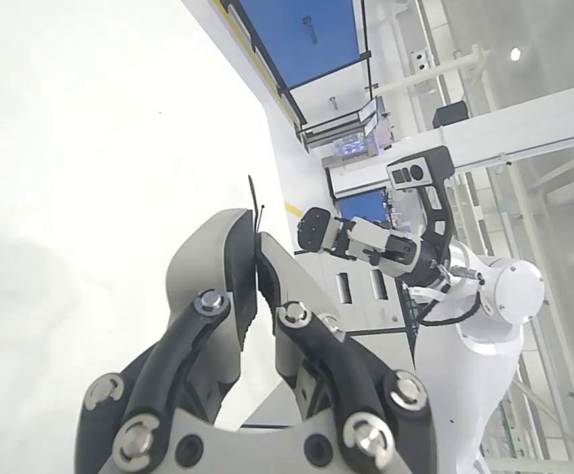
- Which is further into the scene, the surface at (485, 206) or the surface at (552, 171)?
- The surface at (485, 206)
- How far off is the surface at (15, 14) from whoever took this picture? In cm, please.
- 18.5 centimeters
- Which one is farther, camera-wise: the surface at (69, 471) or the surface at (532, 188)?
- The surface at (532, 188)
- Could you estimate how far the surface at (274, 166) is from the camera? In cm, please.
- 71.1 centimeters
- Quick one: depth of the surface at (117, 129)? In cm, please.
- 25.9 centimeters
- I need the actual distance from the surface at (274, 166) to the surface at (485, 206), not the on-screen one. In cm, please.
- 549.0 centimeters
